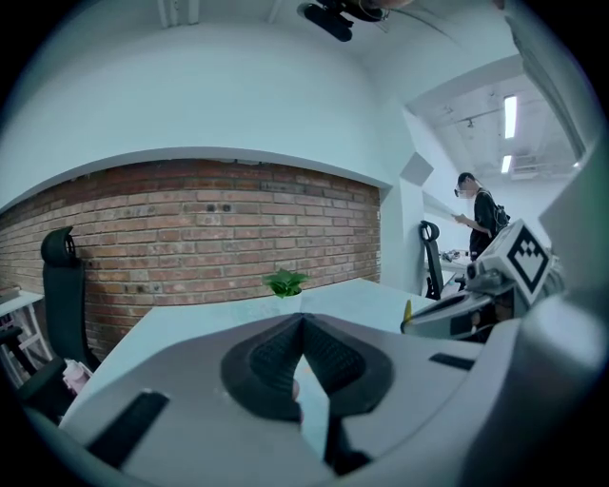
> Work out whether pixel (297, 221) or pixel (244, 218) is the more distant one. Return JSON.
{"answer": "pixel (297, 221)"}
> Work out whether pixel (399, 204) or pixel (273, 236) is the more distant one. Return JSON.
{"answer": "pixel (399, 204)"}
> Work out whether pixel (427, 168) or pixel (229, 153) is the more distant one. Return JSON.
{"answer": "pixel (427, 168)"}
